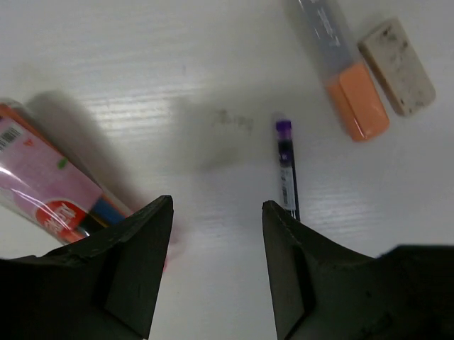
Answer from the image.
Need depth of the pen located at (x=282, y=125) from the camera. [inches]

6.7

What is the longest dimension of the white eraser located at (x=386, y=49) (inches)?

2.1

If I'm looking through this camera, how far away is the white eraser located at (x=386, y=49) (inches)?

6.0

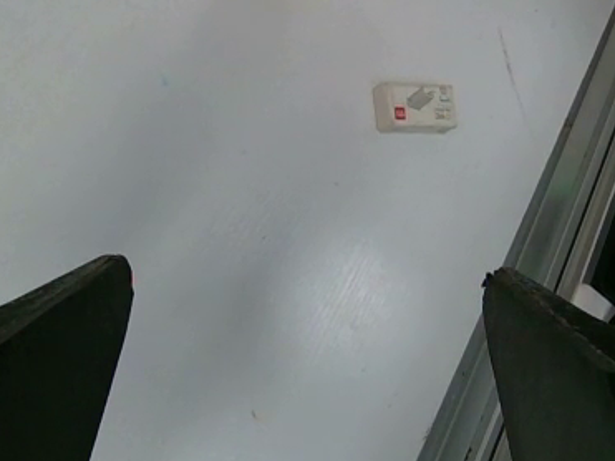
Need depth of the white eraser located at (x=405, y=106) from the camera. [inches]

16.8

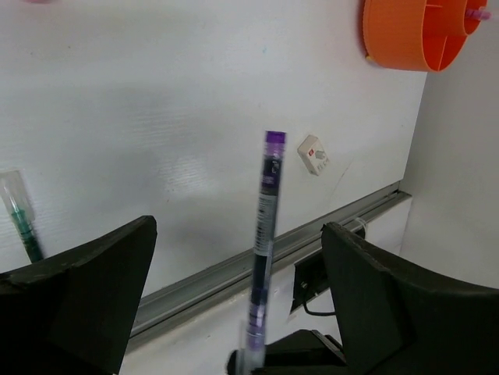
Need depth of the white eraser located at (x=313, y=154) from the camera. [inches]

16.8

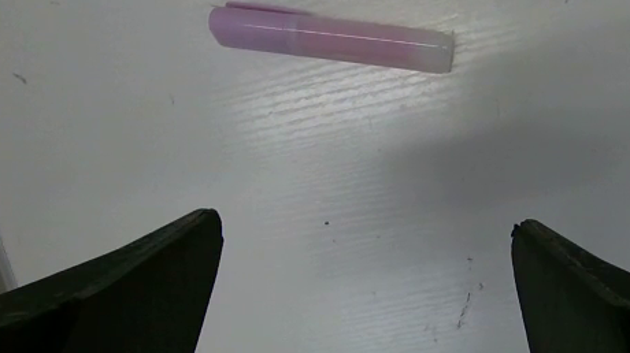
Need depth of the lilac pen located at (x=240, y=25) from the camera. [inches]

10.1

